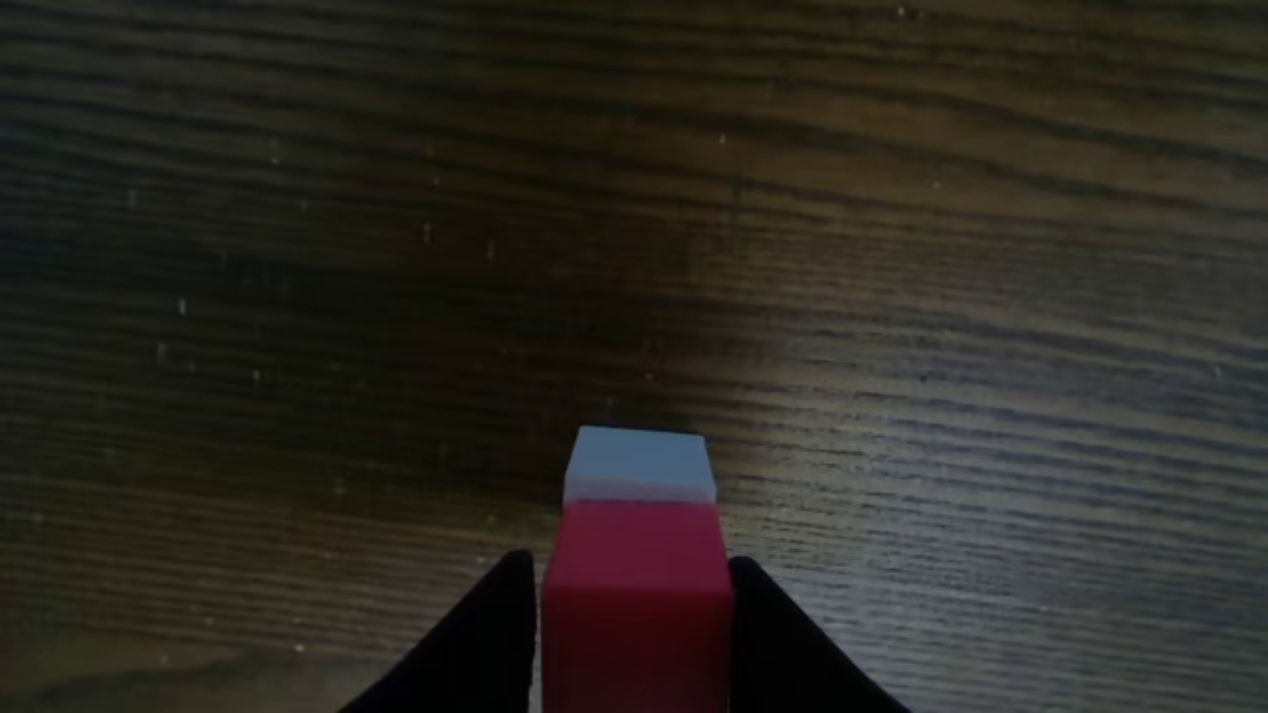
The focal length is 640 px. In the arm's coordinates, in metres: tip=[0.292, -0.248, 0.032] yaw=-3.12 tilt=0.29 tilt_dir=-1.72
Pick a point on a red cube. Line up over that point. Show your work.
Red cube: at (634, 555)
Where the gripper would land: (621, 595)
Offset right in the picture ≈ 0.002 m
Offset up in the picture ≈ 0.010 m
Picture right, in the arm's axes = (cos(yaw), sin(yaw)) = (cos(-3.12), sin(-3.12)) = (-1.000, -0.022)
Picture up, in the arm's axes = (-sin(yaw), cos(yaw)) = (0.022, -1.000)
Move = offset right × picture right + offset up × picture up = 0.002 × (-1.000, -0.022) + 0.010 × (0.022, -1.000) = (-0.002, -0.010) m
Target = tip + move = (0.292, -0.248) + (-0.002, -0.010) = (0.290, -0.258) m
Distance to move = √((-0.002)² + (-0.010)²) = 0.010 m
Lined up before moving (within 0.02 m)? 0.010 < 0.02, so yes
